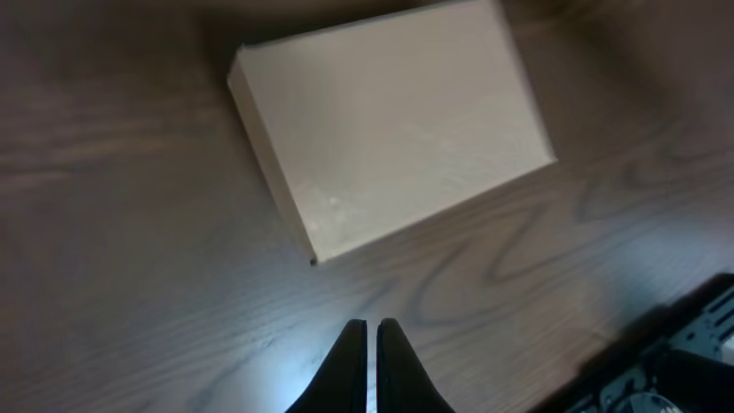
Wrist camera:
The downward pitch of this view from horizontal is 72°.
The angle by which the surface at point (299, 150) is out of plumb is 87°.
